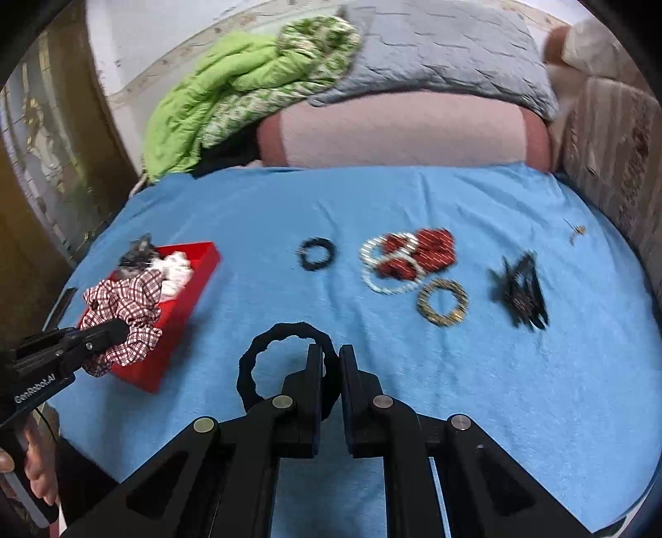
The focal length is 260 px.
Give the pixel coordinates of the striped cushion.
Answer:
(621, 157)

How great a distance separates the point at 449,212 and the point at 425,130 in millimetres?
265

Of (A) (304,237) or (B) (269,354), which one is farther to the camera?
(A) (304,237)

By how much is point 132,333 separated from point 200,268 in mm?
187

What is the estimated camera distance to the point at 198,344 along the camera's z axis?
0.27m

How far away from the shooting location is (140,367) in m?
0.21

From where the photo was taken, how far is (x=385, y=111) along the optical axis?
478mm

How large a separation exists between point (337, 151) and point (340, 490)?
0.64m

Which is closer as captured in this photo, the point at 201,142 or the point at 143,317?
the point at 143,317

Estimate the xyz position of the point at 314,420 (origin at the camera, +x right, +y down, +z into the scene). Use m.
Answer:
(-0.004, 0.041, 0.070)

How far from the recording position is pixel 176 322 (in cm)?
27.5

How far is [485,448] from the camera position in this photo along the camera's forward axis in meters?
0.05

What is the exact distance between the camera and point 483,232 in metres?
0.31

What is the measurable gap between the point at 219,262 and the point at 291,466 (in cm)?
30.6

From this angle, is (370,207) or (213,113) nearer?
(370,207)

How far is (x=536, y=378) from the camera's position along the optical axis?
6.65 inches

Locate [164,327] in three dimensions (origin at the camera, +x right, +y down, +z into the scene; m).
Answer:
(-0.193, 0.050, 0.254)

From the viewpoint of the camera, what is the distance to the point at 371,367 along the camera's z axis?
22.1 centimetres

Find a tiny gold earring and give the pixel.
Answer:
(577,232)
